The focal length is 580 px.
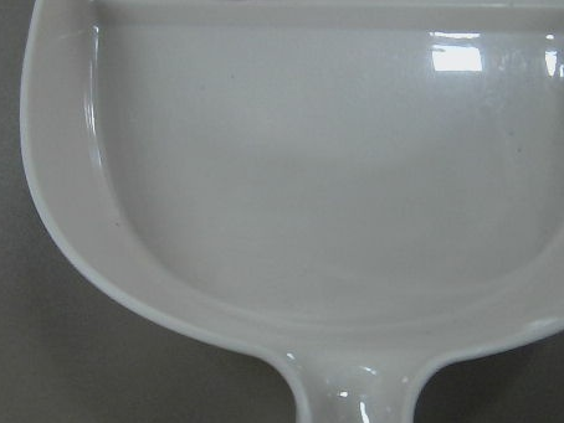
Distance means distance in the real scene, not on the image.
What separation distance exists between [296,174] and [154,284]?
0.232 feet

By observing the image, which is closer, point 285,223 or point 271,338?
point 271,338

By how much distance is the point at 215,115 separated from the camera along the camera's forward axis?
241 millimetres

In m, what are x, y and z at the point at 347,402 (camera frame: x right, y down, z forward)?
(0.019, 0.054, 0.162)

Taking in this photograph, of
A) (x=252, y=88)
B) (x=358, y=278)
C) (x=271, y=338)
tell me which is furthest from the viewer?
(x=252, y=88)

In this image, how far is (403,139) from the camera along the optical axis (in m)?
0.24

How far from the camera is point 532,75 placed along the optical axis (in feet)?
0.79

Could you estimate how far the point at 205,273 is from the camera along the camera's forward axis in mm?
224

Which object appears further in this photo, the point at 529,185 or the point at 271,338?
the point at 529,185

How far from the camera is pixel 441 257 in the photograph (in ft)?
0.73

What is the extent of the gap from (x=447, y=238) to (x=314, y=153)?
0.06 m

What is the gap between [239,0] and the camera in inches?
9.89

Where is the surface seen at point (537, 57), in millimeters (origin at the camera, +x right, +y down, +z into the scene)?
(107, -64, 243)

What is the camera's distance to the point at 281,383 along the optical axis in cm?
21.4

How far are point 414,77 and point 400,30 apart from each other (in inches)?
0.87

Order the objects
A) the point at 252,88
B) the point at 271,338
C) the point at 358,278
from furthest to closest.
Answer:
the point at 252,88, the point at 358,278, the point at 271,338

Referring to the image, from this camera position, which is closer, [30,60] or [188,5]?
[30,60]

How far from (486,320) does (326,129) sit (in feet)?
0.32

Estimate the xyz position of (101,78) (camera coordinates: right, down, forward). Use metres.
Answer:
(-0.076, -0.056, 0.246)

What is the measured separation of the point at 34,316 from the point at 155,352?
0.164 feet

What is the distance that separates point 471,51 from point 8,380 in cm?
22.7

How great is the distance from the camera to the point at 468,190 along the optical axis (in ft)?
0.76

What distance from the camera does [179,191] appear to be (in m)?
0.23
